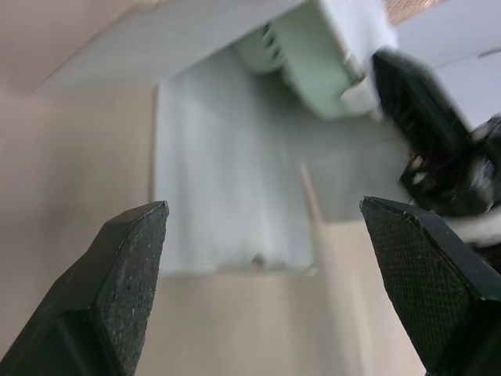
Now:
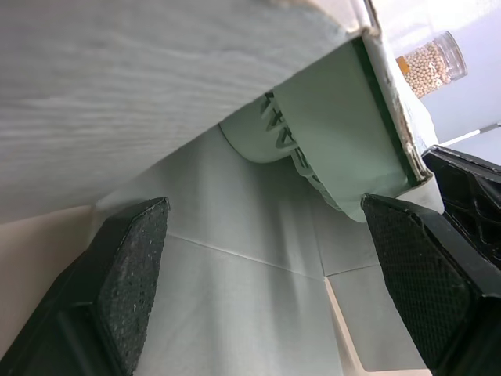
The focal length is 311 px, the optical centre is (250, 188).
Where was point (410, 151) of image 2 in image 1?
[354, 63]
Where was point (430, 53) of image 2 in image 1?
out of view
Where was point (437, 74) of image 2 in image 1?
out of view
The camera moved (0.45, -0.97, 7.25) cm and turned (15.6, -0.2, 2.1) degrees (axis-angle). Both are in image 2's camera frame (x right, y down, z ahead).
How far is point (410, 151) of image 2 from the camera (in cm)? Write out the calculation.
Match in image 1: (354, 63)
Lens distortion: small
Corrected for the turn = (354, 63) rotated by (-15.6, 0.2, -2.1) degrees = (345, 150)
Shift in x = 345 − 410 = -65 px
Pixels from centre = 345 − 250 = 95 px
Depth = (focal length × move right − pixels from centre × move ahead) ÷ shift = (311 × 0.45 − 95 × 7.25) ÷ (-65) = (139.95 − 688.75) ÷ (-65) = -548.8 ÷ (-65) = 8.4 cm
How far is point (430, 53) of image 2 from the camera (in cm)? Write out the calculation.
Match in image 1: out of view, so can't triangulate
Estimated depth ≈ 36.0 cm
